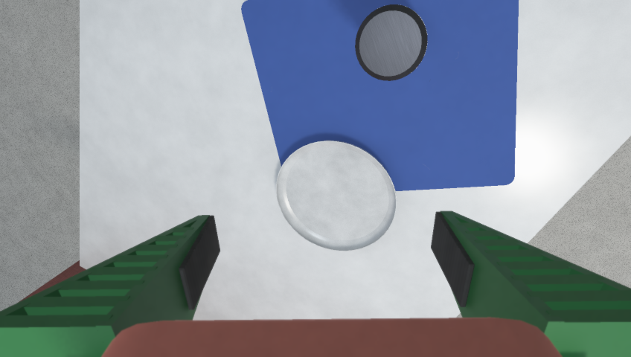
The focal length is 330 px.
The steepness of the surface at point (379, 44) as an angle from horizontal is 0°.
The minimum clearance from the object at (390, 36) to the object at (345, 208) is 104 millimetres.
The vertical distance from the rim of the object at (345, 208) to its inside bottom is 11 millimetres.
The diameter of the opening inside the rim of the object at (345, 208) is 167 millimetres.
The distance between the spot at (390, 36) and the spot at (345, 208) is 267 millimetres.
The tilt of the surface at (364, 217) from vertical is 90°.
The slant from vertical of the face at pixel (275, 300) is 90°.
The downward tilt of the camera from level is 60°.
